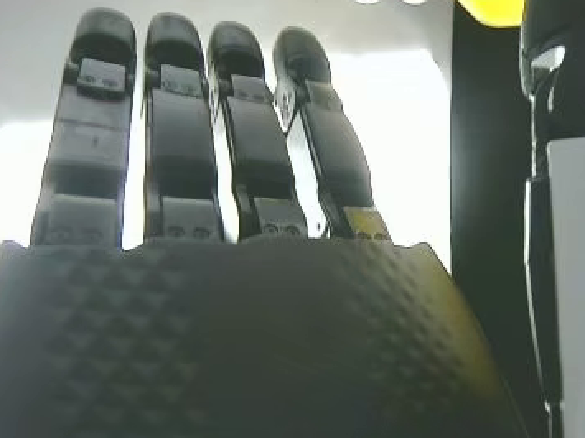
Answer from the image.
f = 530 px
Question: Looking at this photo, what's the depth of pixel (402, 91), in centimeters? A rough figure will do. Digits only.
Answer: 48

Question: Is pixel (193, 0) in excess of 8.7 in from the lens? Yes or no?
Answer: Yes

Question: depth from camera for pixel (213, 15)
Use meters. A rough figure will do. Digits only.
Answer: 0.40

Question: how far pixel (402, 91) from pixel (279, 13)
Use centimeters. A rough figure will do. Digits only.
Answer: 14

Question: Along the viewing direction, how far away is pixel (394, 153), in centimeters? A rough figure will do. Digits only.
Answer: 49

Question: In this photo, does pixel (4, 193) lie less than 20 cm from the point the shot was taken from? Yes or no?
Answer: No

